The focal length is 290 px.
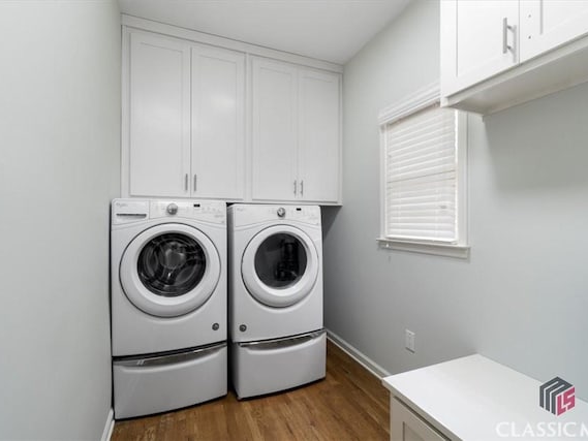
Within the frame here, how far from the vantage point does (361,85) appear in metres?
2.33

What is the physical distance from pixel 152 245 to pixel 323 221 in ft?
5.34

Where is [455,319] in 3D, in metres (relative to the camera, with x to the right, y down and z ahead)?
(0.85, 0.52, 1.54)

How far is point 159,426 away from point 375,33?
2.89m

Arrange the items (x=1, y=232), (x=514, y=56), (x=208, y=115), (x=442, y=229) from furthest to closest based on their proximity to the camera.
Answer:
(x=208, y=115) → (x=442, y=229) → (x=514, y=56) → (x=1, y=232)

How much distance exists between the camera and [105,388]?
152 centimetres

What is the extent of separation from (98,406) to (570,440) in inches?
71.0

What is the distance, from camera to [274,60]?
2373 millimetres

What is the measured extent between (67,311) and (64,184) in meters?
0.42

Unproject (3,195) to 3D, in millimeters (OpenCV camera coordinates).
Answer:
(-602, -51, 607)

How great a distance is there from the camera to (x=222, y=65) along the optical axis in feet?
7.29

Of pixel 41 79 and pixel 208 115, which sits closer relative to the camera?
pixel 41 79

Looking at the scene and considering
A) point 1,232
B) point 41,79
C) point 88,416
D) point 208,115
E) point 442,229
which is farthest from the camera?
point 208,115

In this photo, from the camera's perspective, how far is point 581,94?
104 cm

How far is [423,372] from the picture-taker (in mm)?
1233

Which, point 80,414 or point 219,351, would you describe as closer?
point 80,414

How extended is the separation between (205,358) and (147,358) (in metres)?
0.33

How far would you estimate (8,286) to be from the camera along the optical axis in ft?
2.04

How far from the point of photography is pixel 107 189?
1640mm

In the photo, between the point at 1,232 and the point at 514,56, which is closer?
the point at 1,232

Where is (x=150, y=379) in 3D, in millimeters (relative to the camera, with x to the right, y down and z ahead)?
(-826, 915, 1683)

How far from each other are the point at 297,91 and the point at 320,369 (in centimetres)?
217

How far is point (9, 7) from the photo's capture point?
629 mm
